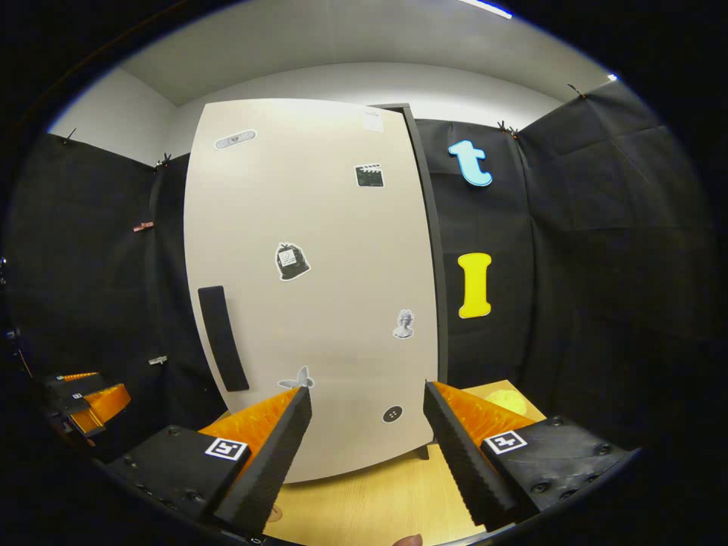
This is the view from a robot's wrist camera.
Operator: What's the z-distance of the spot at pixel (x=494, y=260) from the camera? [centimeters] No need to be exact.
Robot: 94
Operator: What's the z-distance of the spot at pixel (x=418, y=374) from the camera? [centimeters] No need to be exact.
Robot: 34
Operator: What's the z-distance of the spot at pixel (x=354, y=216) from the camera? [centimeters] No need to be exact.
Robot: 30
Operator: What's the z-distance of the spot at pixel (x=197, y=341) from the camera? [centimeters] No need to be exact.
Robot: 74
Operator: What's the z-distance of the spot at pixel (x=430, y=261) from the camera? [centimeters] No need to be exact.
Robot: 36
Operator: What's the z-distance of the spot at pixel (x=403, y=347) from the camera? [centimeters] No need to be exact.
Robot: 33
